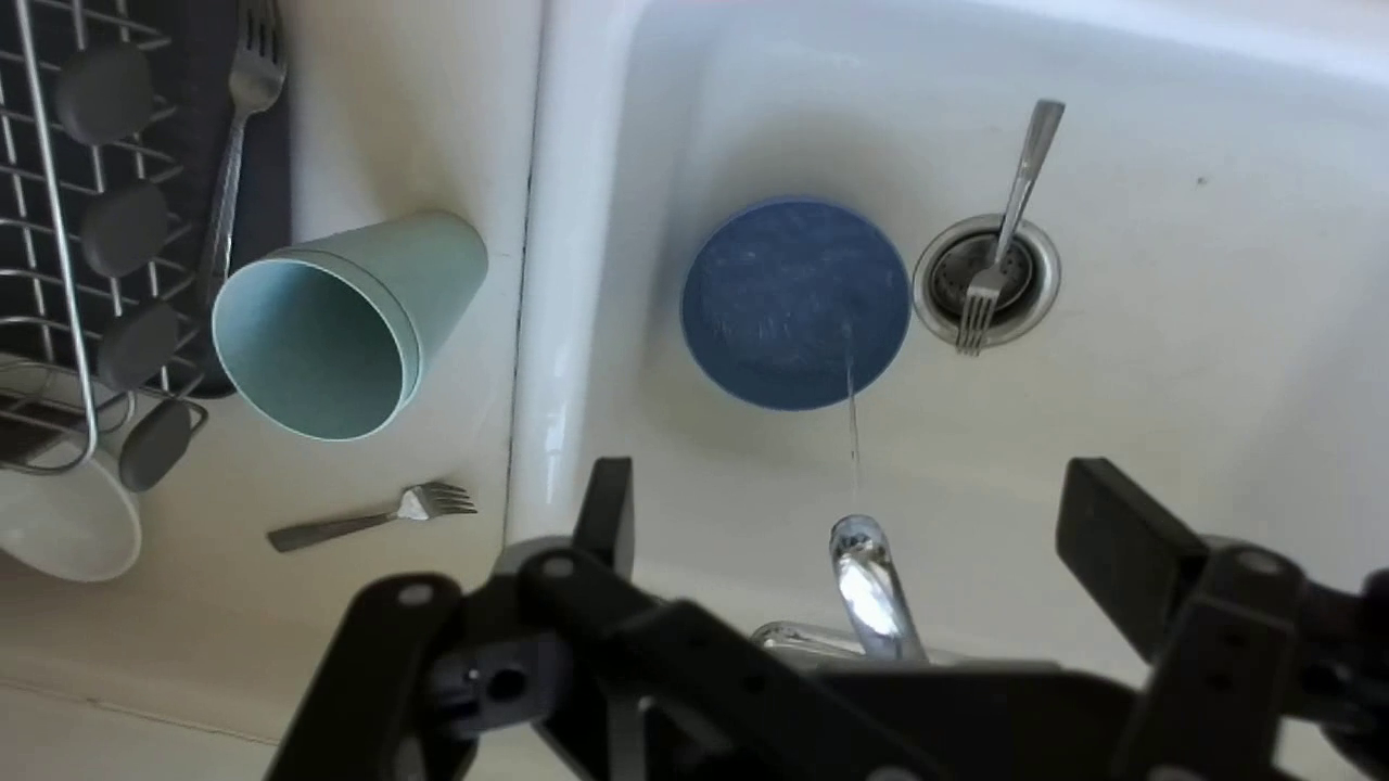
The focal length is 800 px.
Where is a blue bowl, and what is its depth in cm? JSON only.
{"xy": [795, 305], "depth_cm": 59.2}
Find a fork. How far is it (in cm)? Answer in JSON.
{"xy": [1005, 233], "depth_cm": 61.6}
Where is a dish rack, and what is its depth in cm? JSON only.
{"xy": [109, 227], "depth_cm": 39.0}
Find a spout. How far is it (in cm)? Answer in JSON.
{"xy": [877, 596], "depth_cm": 37.9}
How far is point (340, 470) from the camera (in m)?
0.561
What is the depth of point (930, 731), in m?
0.085
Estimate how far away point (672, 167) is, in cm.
58.3
